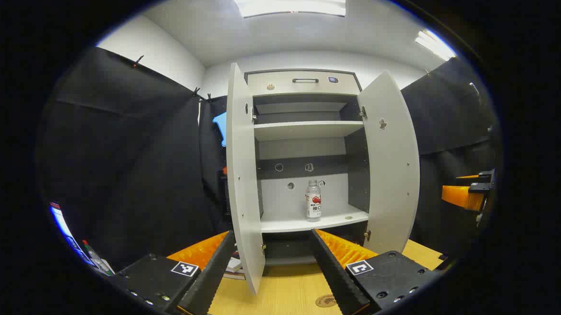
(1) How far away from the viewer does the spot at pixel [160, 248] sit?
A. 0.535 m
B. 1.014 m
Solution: A
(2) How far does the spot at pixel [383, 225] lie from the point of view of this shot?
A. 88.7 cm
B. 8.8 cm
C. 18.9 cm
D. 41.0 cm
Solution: D
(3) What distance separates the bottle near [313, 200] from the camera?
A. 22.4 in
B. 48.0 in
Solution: A
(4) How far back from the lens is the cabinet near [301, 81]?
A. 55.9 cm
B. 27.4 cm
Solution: A
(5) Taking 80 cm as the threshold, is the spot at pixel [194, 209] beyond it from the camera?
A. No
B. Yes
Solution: B
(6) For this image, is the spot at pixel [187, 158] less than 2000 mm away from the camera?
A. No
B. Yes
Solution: B
